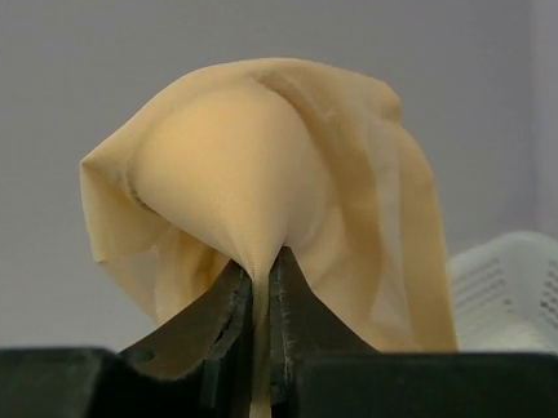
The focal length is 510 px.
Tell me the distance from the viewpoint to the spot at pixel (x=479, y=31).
About 0.431 m.
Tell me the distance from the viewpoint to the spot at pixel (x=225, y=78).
About 0.152 m.
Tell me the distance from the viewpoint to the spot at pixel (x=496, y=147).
About 0.498 m.
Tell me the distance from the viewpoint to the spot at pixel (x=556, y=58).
About 0.458 m.
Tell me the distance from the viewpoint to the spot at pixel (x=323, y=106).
About 0.159 m.
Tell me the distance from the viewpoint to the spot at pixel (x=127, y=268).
About 0.151 m.
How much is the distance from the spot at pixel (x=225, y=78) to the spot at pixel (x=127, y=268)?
About 0.064 m.
